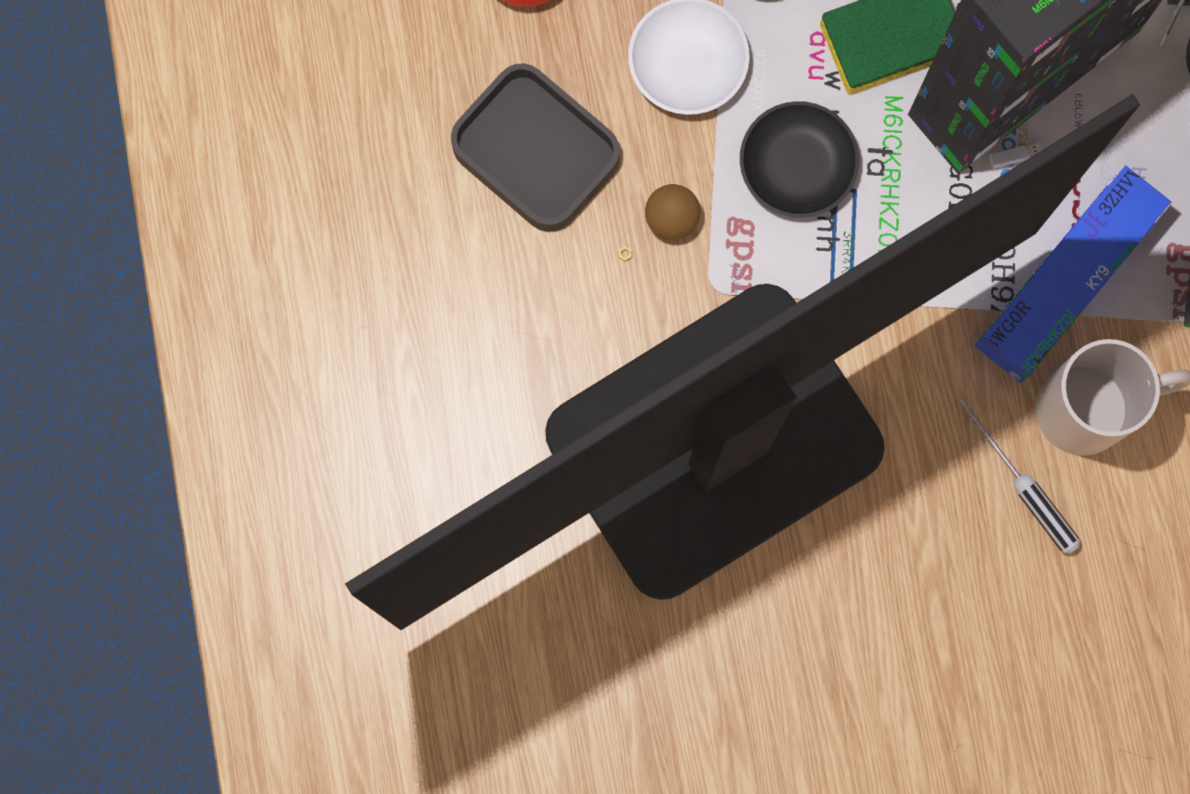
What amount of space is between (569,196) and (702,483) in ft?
0.816

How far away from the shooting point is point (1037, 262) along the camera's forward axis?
5.914 feet

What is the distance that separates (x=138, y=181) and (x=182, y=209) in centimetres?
4.2

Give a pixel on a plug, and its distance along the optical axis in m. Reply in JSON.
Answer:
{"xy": [1013, 155], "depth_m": 1.804}

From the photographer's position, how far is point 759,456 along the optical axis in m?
1.744

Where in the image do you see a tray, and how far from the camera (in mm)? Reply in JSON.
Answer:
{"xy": [535, 147], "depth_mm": 1818}

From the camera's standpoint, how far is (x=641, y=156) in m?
1.820

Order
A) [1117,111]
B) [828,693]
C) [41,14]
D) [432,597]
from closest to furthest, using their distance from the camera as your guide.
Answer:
[1117,111]
[432,597]
[828,693]
[41,14]

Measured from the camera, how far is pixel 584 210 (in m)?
1.813

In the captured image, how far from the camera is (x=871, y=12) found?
1810 millimetres

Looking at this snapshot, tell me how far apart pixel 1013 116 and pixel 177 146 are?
2.106 feet

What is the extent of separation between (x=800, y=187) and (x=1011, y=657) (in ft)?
1.288

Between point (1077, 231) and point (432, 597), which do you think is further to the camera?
point (1077, 231)

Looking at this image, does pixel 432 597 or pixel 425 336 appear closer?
pixel 432 597

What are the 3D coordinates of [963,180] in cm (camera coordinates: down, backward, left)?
(-16.7, -181.3, -28.6)

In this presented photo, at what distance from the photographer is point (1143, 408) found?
171.4 cm

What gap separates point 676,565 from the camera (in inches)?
69.14

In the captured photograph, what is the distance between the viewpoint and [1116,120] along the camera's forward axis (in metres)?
1.390

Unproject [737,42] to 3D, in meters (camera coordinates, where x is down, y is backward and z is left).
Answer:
(-0.275, -1.814, -0.111)
